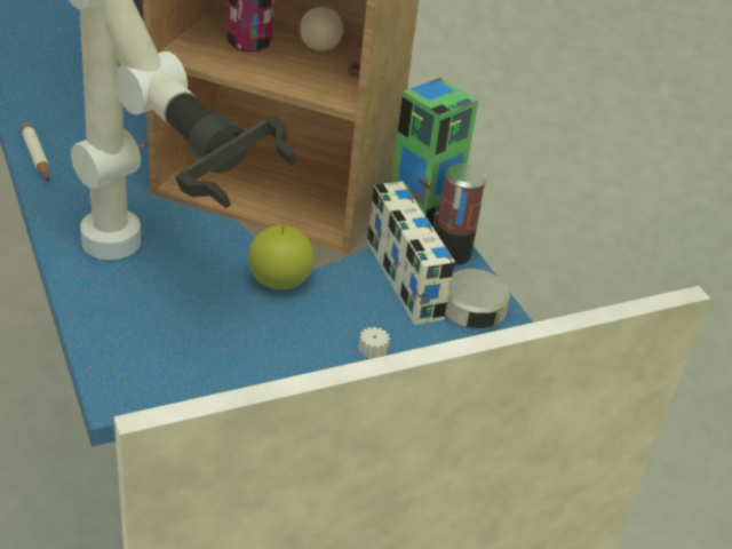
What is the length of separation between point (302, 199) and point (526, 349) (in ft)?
1.968

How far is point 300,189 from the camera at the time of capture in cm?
154.4

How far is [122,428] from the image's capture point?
86.6 cm

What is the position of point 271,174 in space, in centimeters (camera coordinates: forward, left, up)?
(156.7, 13.6, 14.4)

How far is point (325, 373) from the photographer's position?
93.6cm

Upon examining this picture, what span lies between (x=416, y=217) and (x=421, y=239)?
45mm

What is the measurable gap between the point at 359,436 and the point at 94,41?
1.815 ft

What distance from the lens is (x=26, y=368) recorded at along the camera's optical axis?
2529 millimetres

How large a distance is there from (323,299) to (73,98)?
59.9 centimetres

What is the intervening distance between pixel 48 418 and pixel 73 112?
0.976 metres

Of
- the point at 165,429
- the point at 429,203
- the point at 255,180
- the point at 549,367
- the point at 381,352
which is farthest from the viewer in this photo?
the point at 255,180

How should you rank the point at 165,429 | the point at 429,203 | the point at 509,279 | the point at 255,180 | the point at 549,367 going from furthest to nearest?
1. the point at 509,279
2. the point at 255,180
3. the point at 429,203
4. the point at 549,367
5. the point at 165,429

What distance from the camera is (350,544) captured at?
1085 millimetres

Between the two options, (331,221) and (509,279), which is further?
(509,279)

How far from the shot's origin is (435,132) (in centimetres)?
135.9

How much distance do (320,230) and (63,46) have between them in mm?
655

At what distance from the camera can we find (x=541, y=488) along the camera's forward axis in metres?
1.164

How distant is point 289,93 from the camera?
1345mm

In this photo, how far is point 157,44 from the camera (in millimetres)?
1384

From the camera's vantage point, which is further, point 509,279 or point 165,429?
point 509,279

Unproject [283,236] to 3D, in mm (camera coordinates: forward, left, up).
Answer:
(1343, 102, 47)

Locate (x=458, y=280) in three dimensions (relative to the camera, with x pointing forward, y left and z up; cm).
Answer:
(137.4, -11.6, -0.8)
